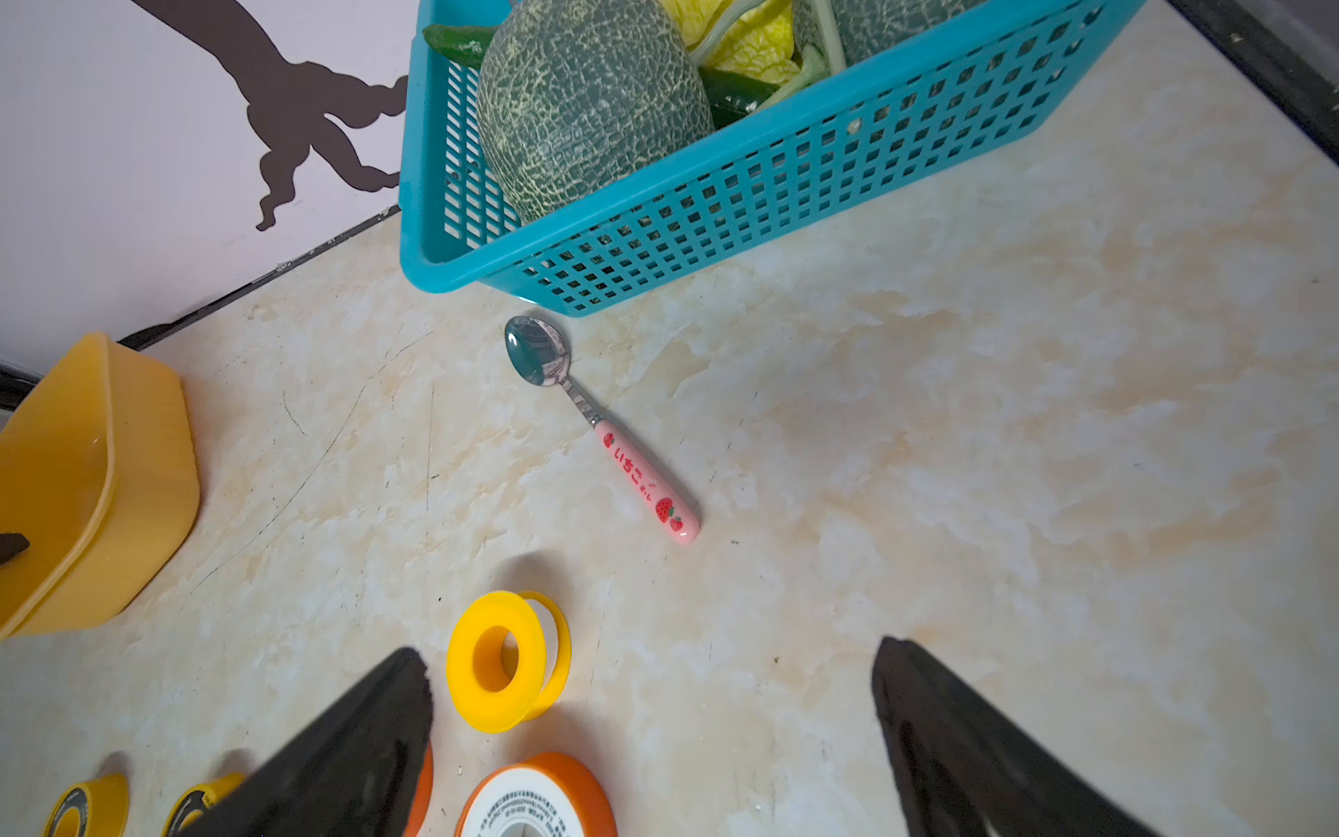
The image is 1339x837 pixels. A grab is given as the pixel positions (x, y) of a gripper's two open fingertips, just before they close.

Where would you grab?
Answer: [[524, 739], [524, 581]]

